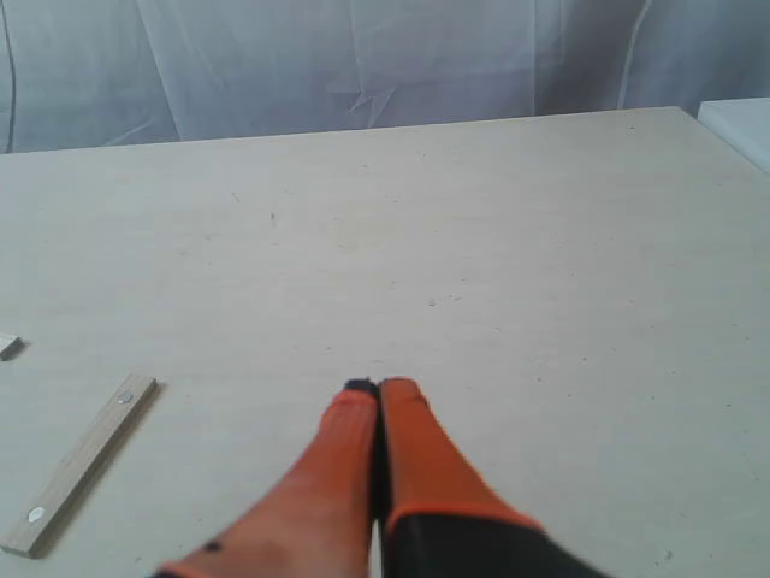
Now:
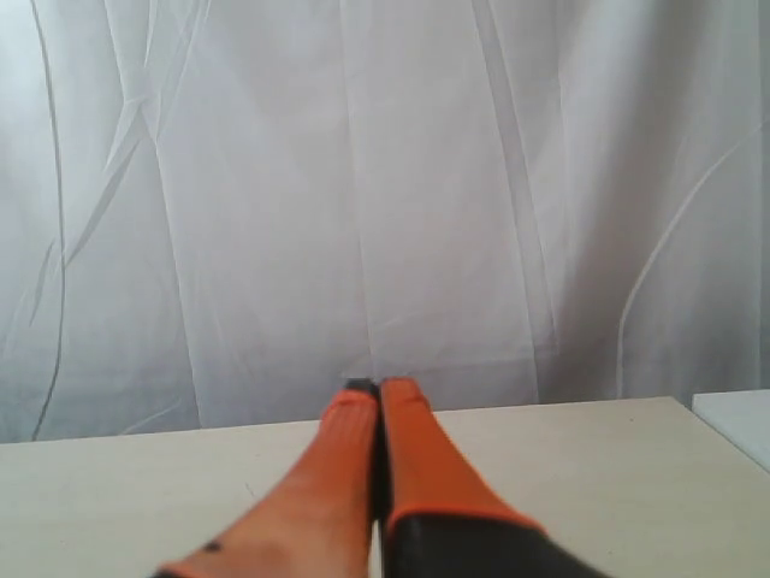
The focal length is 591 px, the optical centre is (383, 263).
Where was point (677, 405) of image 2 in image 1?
[683, 114]
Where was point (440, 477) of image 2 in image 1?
on the gripper
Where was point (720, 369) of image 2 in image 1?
[732, 79]
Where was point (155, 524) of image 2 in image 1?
[141, 225]
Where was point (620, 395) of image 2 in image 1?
[621, 109]
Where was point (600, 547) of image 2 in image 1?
[585, 240]
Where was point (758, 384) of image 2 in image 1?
[768, 96]
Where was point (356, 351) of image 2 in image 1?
[341, 60]
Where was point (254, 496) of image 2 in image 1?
[239, 201]
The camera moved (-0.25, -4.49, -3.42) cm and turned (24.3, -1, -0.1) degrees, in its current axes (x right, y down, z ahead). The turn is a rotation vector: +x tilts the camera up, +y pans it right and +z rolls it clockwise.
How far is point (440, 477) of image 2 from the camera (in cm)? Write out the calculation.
Match in image 1: it moves with the camera, so can't triangulate
Depth ≈ 8.1 cm
